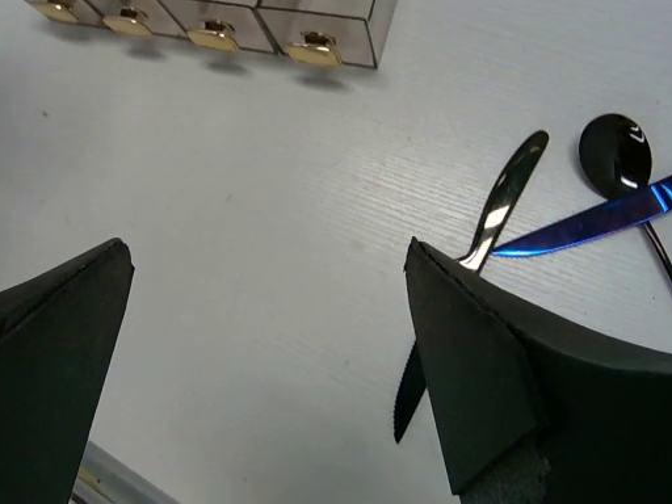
Determine whether the serrated blue knife at (x=663, y=196) is positioned to the right of the gripper in the frame. Answer: yes
How far does the arm still need to advance before the fingertips are even with the serrated blue knife at (x=663, y=196)? Answer: The serrated blue knife at (x=663, y=196) is 11.2 centimeters ahead.
